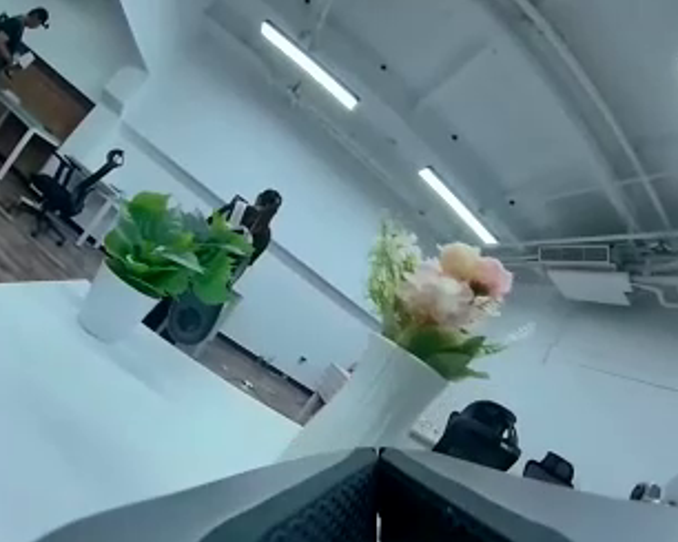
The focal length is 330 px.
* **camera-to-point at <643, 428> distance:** 210 cm.
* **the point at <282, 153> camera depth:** 429 cm.
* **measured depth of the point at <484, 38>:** 230 cm.
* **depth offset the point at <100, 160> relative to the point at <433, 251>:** -111 cm.
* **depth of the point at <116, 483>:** 24 cm.
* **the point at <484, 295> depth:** 27 cm.
